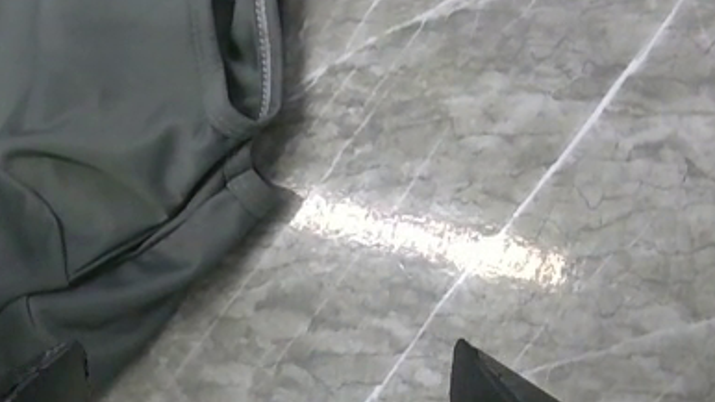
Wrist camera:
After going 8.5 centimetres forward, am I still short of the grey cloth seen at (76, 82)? yep
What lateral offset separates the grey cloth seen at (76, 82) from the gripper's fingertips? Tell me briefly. 9 centimetres left or so.
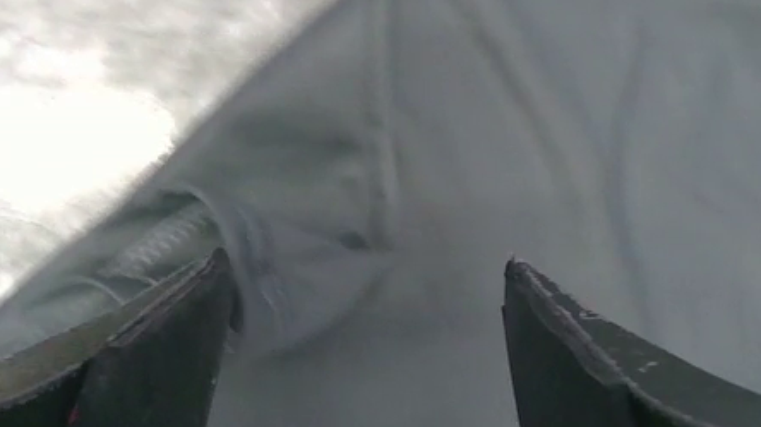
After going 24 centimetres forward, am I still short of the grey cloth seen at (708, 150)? nope
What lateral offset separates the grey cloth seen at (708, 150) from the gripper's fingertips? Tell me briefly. 13 centimetres right or so.
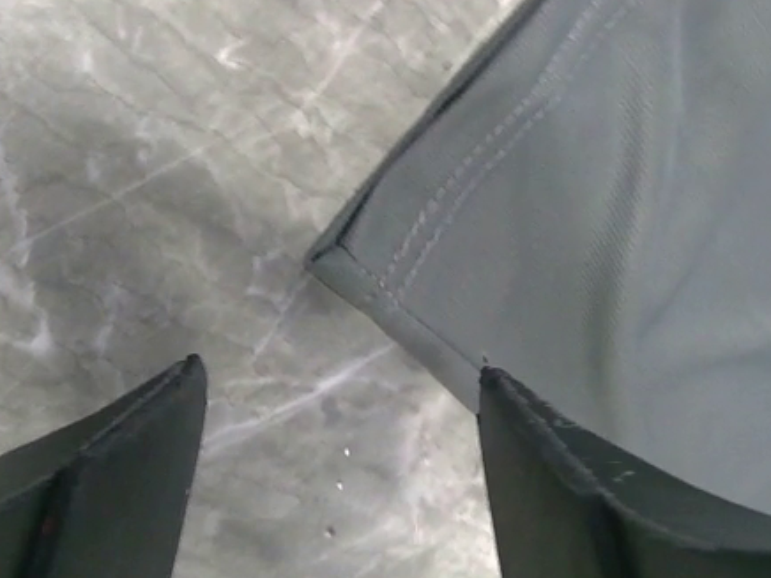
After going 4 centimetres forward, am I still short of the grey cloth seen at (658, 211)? yep
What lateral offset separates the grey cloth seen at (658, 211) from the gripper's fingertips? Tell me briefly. 9 centimetres right or so.
